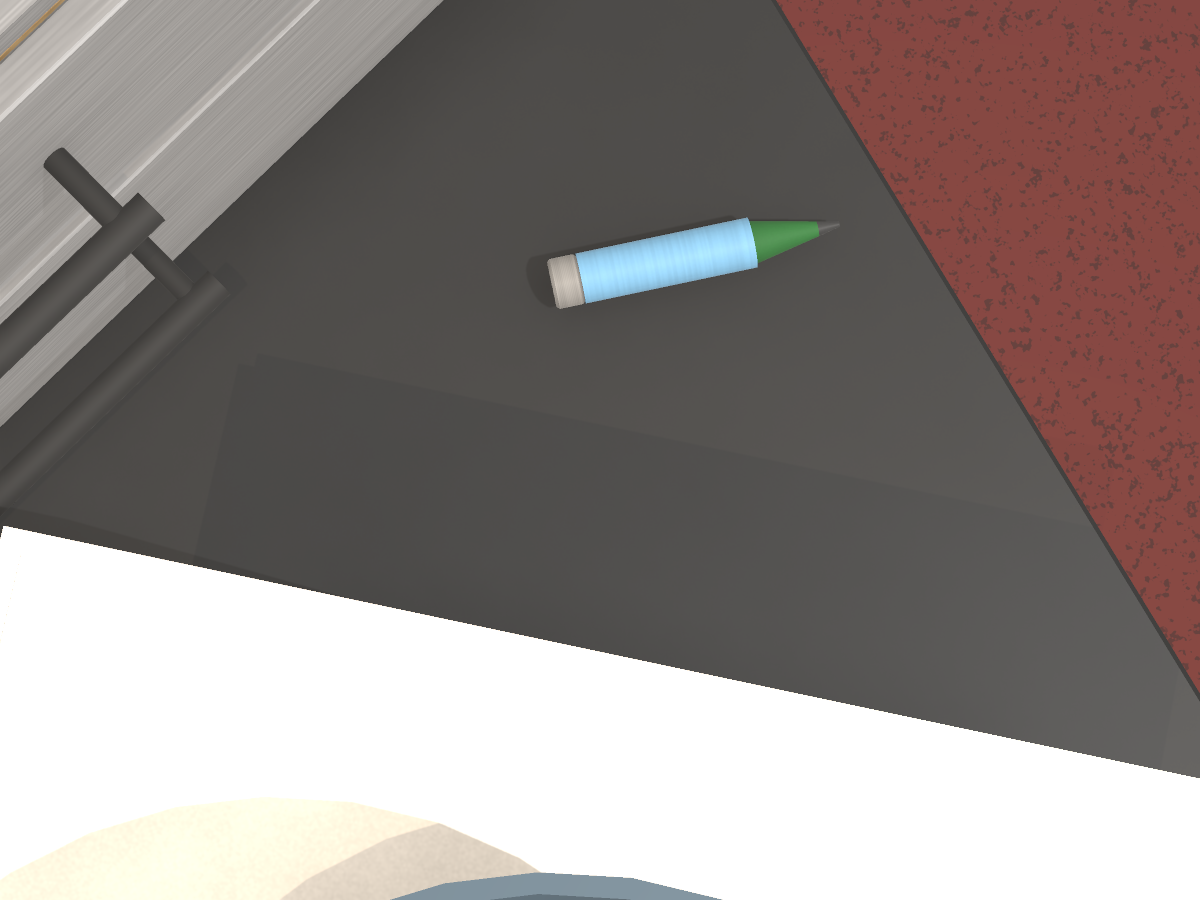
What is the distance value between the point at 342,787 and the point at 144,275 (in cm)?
49.2

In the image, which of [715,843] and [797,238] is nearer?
[715,843]

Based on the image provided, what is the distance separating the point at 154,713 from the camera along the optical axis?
1.287 ft

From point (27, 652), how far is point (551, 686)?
84 millimetres

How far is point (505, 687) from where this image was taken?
0.39 meters

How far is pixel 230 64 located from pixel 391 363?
15.4 centimetres

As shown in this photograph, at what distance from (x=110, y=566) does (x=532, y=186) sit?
0.50 meters

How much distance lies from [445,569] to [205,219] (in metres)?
0.15

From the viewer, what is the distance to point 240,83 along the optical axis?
2.544 ft

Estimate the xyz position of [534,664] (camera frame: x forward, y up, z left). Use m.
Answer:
(0.393, -0.034, 0.010)

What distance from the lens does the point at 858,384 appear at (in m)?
0.87

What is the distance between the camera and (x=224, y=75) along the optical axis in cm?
76.9

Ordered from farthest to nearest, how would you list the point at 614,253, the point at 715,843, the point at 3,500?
the point at 614,253
the point at 3,500
the point at 715,843

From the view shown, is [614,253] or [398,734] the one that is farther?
[614,253]

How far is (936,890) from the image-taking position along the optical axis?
0.39m

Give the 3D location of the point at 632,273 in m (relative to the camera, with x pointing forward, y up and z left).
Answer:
(0.860, 0.062, -0.011)

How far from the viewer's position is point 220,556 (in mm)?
867

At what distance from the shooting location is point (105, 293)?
0.83m

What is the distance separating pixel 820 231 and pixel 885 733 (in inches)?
19.41

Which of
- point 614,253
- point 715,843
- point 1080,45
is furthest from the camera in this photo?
point 1080,45

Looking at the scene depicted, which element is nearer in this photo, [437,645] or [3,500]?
[437,645]

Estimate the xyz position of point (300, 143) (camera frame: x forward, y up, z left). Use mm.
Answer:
(884, 111, 108)

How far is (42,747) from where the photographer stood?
15.43 inches
